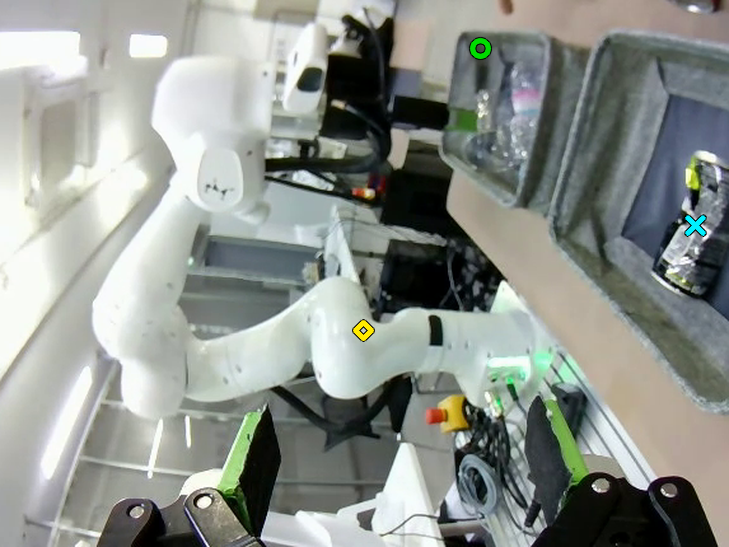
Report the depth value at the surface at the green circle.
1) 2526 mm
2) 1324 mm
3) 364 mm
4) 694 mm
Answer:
4)
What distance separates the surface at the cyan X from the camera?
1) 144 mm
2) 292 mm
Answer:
2)
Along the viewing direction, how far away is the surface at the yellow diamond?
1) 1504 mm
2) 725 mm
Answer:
2)
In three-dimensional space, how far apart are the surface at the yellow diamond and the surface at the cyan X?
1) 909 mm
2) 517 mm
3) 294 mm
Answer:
2)
